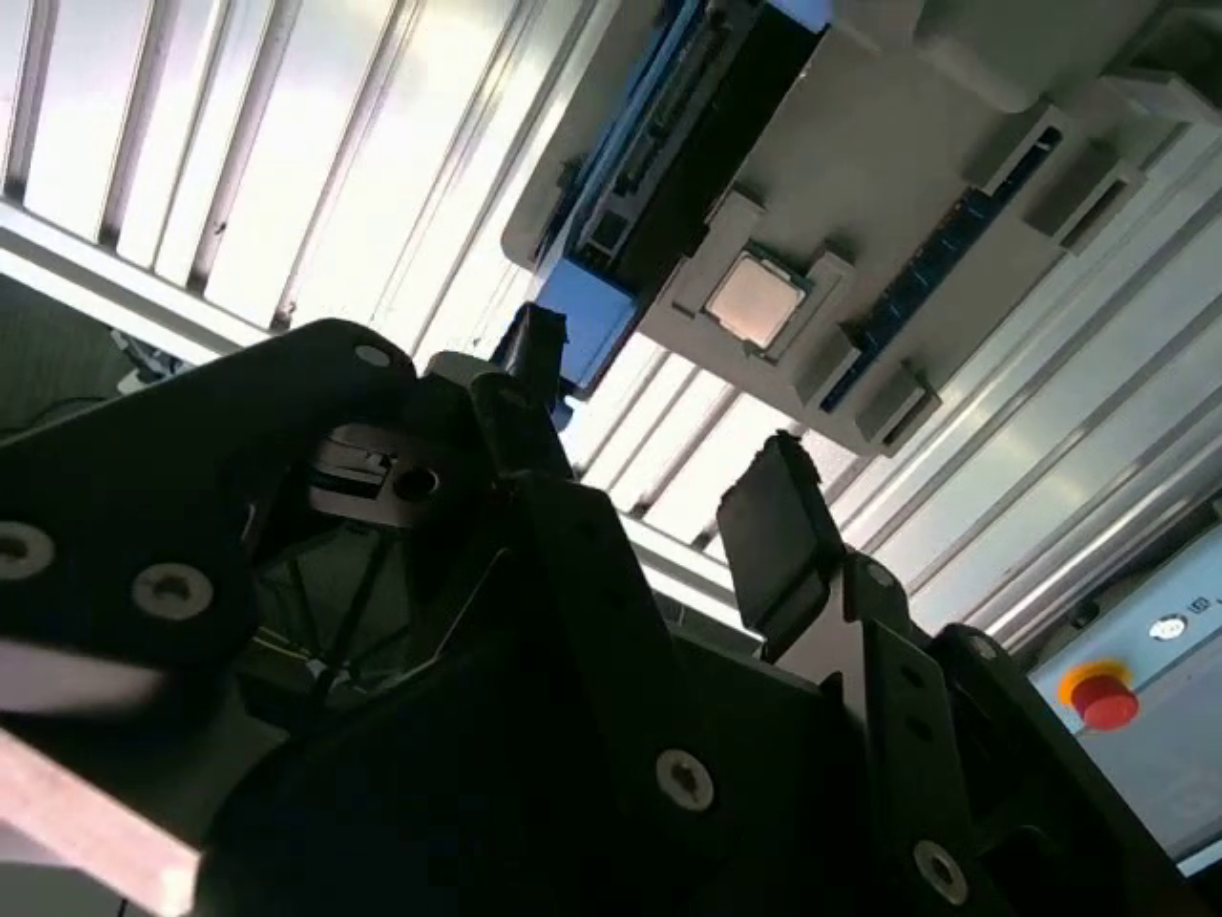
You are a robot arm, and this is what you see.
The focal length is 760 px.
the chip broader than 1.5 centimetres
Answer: yes
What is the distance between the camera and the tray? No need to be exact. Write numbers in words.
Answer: thirty centimetres
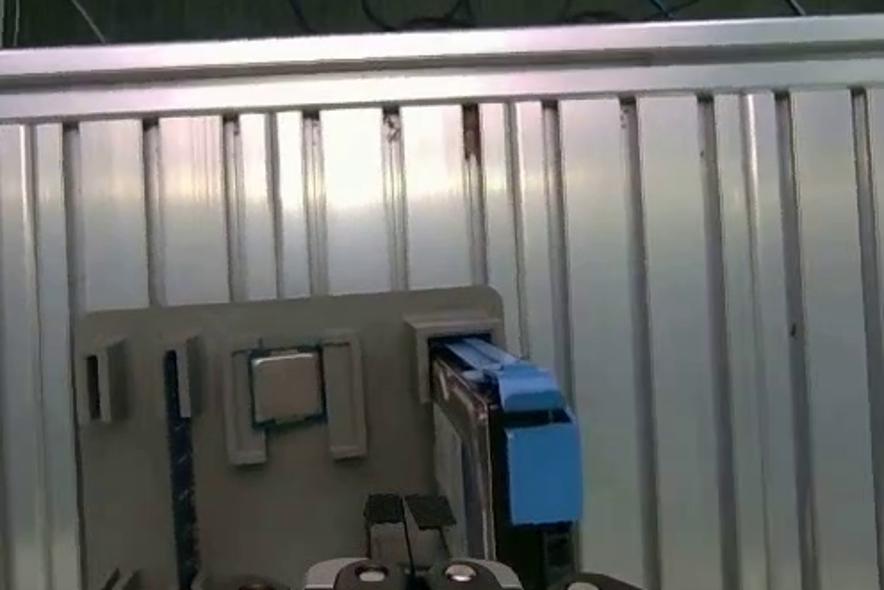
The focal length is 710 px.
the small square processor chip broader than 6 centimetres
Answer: no
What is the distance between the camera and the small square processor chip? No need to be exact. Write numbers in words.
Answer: thirty-three centimetres
